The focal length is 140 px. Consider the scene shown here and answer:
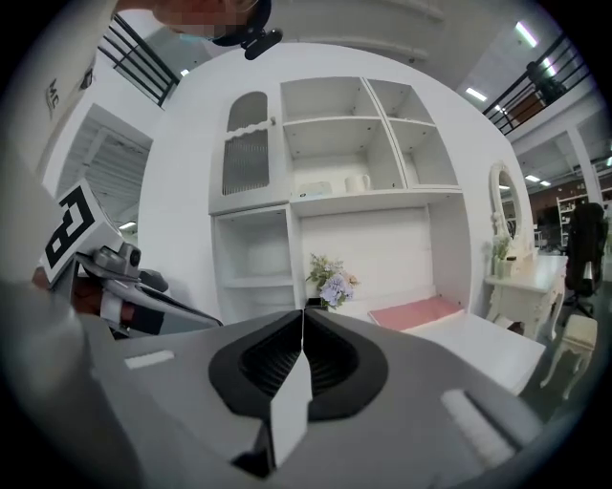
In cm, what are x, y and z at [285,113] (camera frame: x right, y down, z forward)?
(-9.3, -59.7, 53.4)

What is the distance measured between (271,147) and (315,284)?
23.35 inches

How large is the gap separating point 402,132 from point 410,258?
60.4 centimetres

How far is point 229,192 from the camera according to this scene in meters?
0.46

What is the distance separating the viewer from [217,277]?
1.521 feet

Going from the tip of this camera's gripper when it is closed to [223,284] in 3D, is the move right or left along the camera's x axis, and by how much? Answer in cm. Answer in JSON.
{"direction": "left", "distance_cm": 28.6}

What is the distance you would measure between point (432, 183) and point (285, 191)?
2.286 feet

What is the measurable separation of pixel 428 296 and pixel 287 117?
1.18 meters

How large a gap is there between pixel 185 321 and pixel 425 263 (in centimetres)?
90.3

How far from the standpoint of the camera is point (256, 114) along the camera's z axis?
45.5cm

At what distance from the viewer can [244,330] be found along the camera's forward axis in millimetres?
67

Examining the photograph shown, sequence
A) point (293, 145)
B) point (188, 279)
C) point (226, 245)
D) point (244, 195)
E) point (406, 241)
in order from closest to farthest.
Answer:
point (244, 195), point (226, 245), point (293, 145), point (406, 241), point (188, 279)

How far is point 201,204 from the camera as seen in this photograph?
0.76m

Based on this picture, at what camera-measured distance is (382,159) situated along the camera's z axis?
50.2 cm

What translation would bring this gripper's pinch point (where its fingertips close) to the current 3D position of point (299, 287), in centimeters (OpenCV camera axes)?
(-1.3, 10.5, 37.4)

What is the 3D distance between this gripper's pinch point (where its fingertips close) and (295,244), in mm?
370

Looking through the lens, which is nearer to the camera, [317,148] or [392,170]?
[392,170]

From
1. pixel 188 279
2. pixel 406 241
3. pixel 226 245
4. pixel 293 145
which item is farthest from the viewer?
pixel 188 279

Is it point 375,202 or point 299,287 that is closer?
point 299,287

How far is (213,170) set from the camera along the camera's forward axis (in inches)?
18.20

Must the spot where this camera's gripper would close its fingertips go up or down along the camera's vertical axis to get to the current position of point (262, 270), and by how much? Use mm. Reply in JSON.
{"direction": "down", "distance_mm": 90}

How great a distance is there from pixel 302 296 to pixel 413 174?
83.7 centimetres

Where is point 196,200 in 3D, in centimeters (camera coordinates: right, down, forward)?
(-68.3, -26.3, 76.1)

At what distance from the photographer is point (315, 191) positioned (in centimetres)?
53.3

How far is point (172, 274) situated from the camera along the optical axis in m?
0.76

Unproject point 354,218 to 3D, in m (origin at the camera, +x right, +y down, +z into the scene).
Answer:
(0.234, -0.115, 0.670)

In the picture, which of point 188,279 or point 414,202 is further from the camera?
point 188,279
